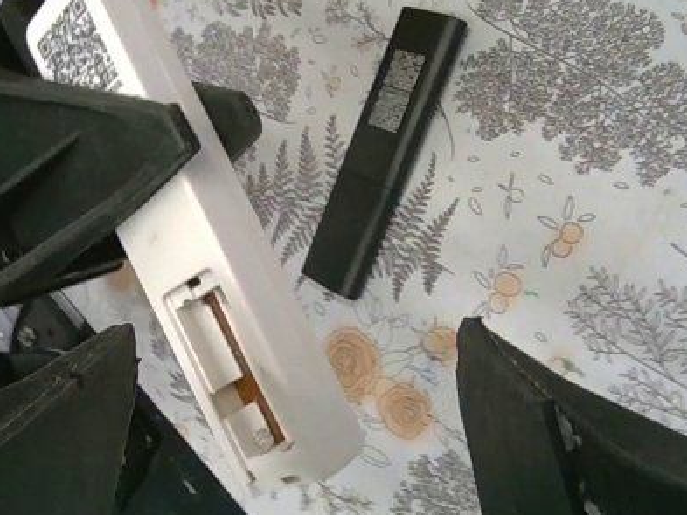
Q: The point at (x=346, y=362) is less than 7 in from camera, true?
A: No
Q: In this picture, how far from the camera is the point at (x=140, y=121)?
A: ~6.5 in
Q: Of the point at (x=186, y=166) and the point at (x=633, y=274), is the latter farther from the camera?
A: Yes
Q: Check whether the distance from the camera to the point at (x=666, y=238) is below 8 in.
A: No
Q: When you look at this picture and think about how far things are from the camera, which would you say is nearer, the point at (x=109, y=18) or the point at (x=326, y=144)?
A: The point at (x=109, y=18)
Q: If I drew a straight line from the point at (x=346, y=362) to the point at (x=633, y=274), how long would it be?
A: ~5.9 in
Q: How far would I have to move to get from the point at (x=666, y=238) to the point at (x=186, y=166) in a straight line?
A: ~8.0 in
